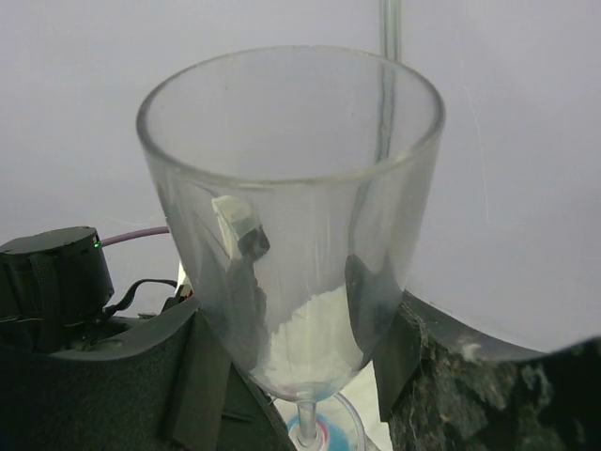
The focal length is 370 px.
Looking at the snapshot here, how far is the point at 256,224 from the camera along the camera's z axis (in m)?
0.07

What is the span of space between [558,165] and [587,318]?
0.825 feet

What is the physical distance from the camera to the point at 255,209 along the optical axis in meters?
0.07

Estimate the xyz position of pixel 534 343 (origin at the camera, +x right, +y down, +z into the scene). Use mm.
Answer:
(427, 210, 673)

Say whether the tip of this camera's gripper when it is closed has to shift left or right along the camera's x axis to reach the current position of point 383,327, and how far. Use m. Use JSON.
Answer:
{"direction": "right", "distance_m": 0.023}

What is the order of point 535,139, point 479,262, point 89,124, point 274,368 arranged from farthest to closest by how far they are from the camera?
point 479,262 > point 535,139 > point 89,124 > point 274,368

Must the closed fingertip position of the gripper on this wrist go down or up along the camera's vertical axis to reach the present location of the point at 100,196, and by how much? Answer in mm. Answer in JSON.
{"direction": "up", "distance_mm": 70}

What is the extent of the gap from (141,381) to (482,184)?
73.4cm

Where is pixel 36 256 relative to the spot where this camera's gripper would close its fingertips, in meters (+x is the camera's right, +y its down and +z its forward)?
(-0.166, -0.002, 0.077)

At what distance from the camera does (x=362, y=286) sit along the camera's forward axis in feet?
0.28

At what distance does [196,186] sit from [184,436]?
0.191 ft

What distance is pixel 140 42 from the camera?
546mm

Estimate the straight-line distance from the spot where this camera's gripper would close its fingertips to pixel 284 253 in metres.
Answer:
0.08

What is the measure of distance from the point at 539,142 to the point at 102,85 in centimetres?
68.1

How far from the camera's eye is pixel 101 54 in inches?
20.72

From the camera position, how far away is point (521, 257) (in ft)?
2.15

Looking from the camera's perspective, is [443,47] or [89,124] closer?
[89,124]

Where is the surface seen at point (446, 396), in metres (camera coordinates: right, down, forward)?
(0.025, 0.030, 0.065)

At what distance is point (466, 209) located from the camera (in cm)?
73.2

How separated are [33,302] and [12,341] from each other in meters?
0.03

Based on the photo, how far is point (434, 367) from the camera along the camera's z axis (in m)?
0.07

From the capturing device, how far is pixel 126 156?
57.6 centimetres

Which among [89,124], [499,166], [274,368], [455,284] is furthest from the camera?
[455,284]

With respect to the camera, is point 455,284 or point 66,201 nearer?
point 66,201

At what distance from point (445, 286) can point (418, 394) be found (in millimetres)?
805

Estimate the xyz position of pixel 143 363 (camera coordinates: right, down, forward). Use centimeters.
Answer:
(-2.8, 2.3, 6.3)
